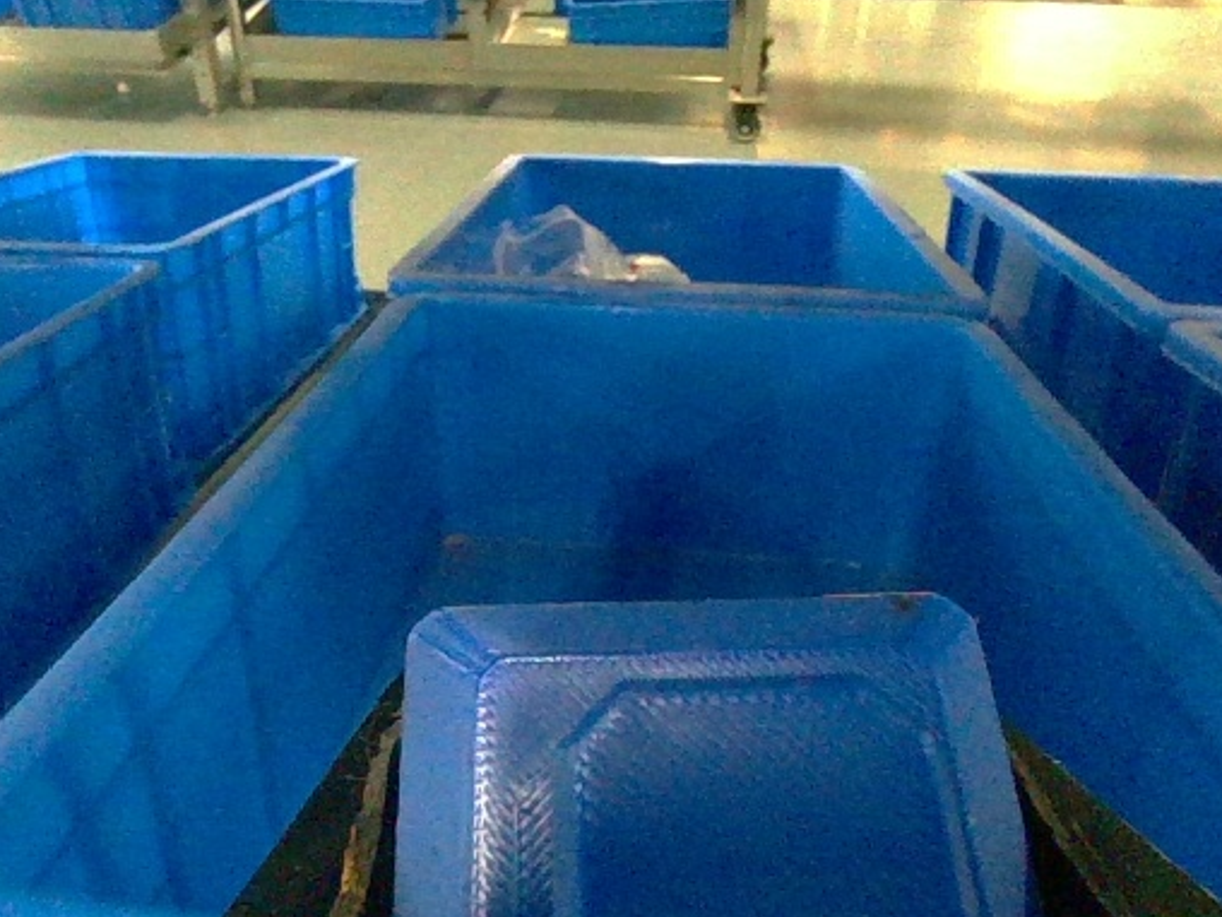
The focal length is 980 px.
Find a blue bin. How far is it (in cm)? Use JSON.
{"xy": [653, 788], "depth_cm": 6.6}
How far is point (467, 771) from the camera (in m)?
0.07
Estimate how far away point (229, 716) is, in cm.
31.1
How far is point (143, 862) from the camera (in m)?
0.26
